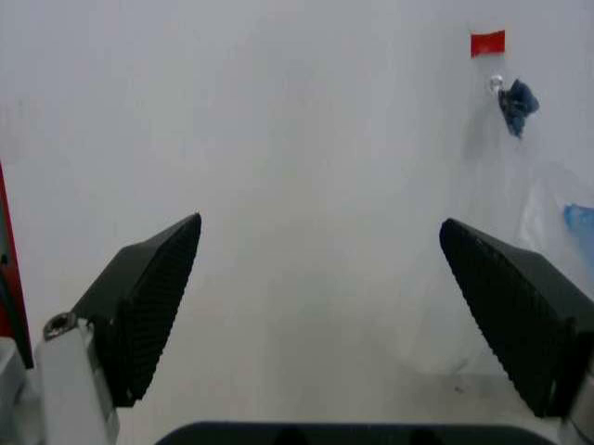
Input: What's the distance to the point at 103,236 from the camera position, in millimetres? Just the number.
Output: 513
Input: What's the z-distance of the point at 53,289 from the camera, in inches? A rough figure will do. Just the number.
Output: 21
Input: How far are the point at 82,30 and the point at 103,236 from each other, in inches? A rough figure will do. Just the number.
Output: 10
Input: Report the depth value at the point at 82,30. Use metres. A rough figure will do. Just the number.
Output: 0.47
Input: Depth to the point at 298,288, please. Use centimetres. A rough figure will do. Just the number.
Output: 52
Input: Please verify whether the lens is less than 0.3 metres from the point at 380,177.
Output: nope
